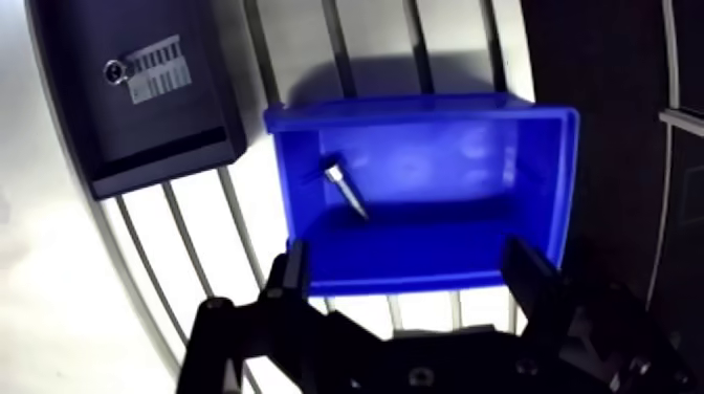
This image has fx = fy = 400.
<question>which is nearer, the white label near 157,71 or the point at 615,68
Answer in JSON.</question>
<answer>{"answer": "white label near 157,71"}</answer>
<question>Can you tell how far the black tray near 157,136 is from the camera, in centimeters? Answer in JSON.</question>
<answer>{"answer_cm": 26.6}</answer>
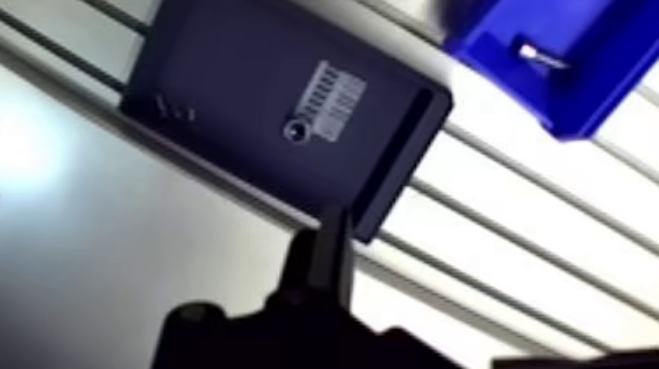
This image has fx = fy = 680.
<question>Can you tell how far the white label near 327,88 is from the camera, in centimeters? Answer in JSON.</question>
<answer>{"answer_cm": 47.3}</answer>
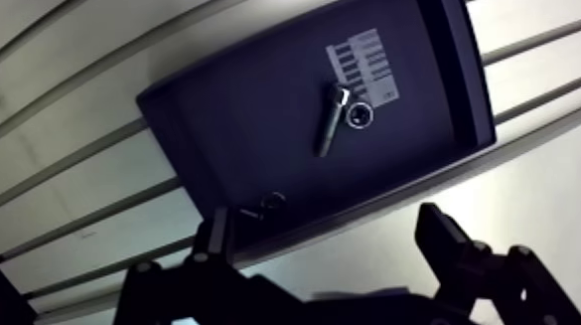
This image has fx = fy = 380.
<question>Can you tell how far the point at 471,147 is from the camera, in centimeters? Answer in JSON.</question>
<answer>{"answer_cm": 25.2}</answer>
